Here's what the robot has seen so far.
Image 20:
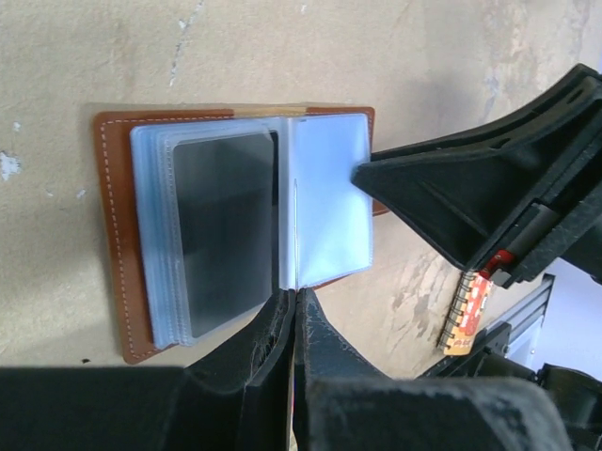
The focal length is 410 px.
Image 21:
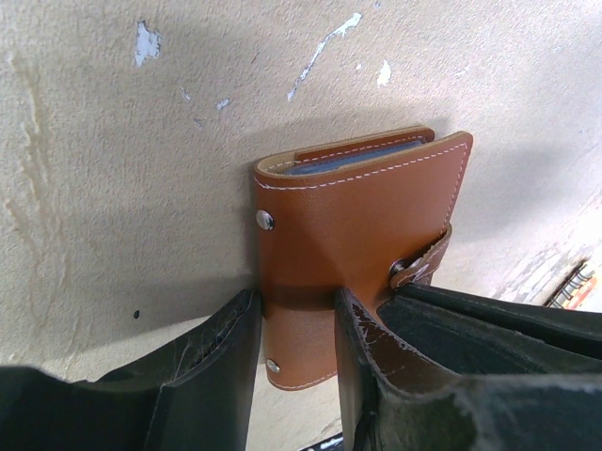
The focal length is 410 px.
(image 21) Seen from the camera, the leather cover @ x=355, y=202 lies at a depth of 123 mm.
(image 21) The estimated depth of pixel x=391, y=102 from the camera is 134 mm.
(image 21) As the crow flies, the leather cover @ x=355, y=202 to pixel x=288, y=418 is 153 mm.
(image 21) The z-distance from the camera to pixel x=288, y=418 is 223 mm.
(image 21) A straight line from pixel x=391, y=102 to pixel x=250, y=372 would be 99 mm long.
